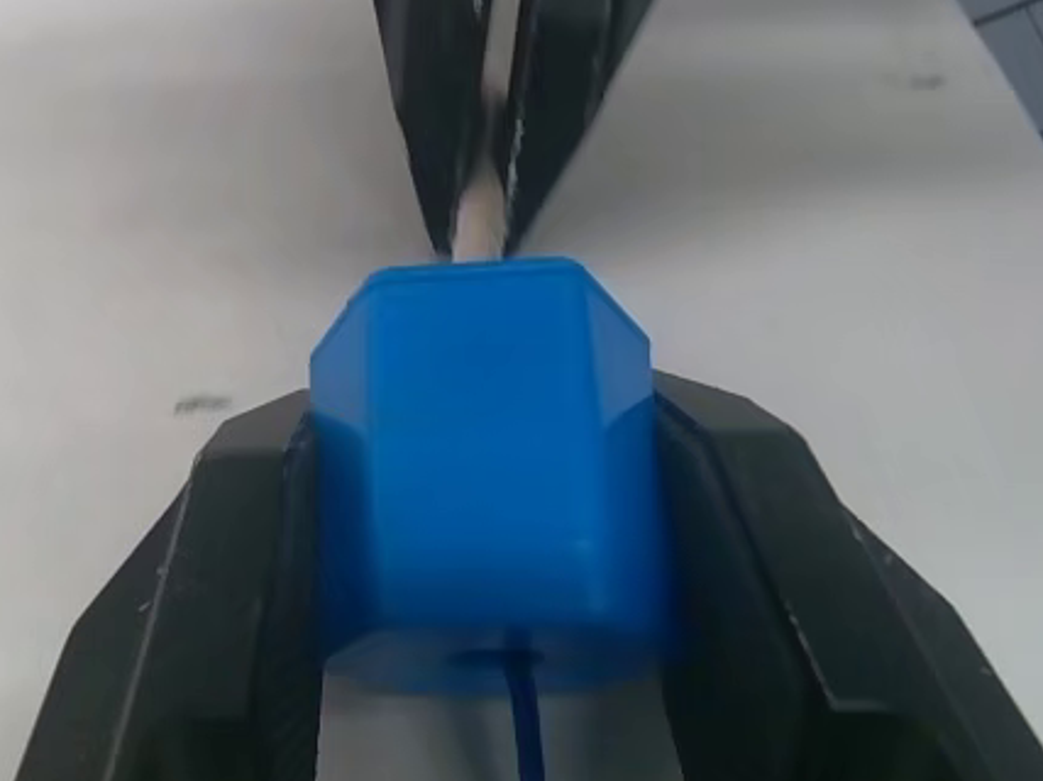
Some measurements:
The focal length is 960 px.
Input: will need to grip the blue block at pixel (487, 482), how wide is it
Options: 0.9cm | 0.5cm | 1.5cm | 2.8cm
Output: 2.8cm
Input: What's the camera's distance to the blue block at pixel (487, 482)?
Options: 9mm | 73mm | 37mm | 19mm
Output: 73mm
